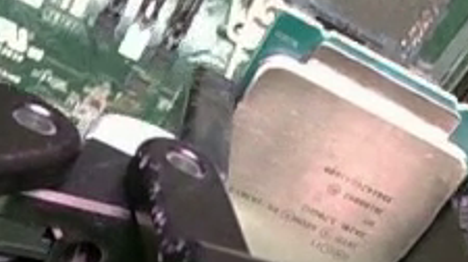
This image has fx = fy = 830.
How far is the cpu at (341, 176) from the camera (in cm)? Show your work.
Real size ≈ 4.2 cm
Edge pixels: (233, 114), (428, 226)
Size in pixels = √((428 − 233)² + (226 − 114)²) = 225 px
Depth = focal length × real size ÷ size in pixels = 830 × 4.2 ÷ 225 = 15.5 cm
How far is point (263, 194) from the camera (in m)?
0.15
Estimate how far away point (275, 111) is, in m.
0.14
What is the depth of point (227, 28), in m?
0.27
